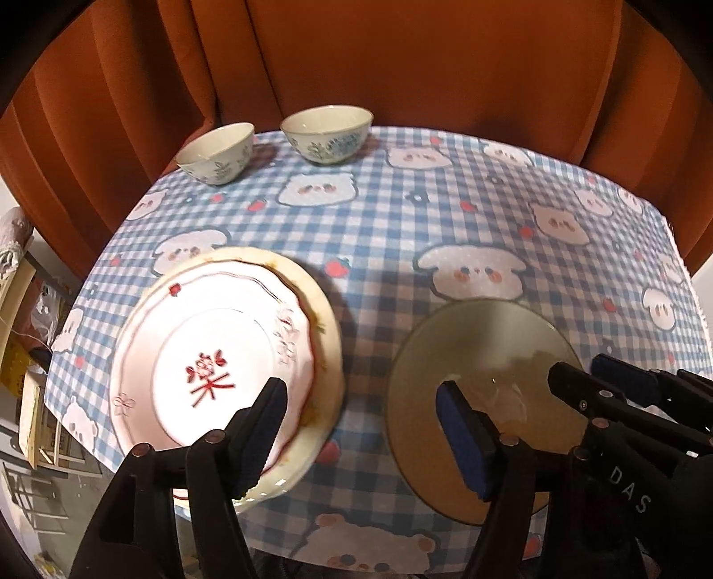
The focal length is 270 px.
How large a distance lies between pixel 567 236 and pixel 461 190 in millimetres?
158

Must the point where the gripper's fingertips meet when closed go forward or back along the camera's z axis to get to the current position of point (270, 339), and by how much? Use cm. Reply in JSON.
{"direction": "forward", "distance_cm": 5.1}

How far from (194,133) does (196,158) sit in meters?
0.133

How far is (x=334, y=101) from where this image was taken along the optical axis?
375mm

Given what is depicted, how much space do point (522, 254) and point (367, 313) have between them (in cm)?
18.5

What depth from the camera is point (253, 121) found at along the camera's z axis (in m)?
0.403

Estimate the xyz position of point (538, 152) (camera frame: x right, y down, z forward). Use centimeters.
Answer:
(33.8, -30.0, 37.4)

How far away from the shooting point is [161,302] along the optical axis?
0.185 meters

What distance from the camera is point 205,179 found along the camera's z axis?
0.991 ft

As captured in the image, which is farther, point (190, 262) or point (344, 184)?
point (344, 184)

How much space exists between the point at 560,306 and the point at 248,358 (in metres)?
0.288

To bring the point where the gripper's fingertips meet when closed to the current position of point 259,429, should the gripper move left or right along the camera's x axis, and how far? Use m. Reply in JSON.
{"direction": "left", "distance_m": 0.034}

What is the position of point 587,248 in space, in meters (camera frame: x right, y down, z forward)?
(0.304, -0.084, 0.266)

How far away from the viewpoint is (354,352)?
21.1 centimetres

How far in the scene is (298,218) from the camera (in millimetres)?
290

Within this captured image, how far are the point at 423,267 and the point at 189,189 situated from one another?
0.385 m

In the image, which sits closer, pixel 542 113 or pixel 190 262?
pixel 190 262

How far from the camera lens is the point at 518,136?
1.200ft

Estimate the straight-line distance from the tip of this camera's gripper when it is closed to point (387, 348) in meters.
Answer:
0.084

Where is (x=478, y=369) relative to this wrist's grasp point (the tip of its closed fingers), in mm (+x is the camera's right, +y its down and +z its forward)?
(72, 0, 22)

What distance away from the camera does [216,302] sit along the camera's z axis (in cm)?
19.6

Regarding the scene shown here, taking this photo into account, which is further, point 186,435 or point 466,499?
point 186,435

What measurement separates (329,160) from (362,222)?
0.118 metres

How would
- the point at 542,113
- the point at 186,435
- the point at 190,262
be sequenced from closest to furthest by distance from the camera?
the point at 186,435 < the point at 190,262 < the point at 542,113

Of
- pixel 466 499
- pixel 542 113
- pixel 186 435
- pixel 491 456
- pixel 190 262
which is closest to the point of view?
pixel 491 456

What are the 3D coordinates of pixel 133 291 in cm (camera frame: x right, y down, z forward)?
(-27.8, -2.4, 25.1)

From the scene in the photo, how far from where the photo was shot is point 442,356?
144 millimetres
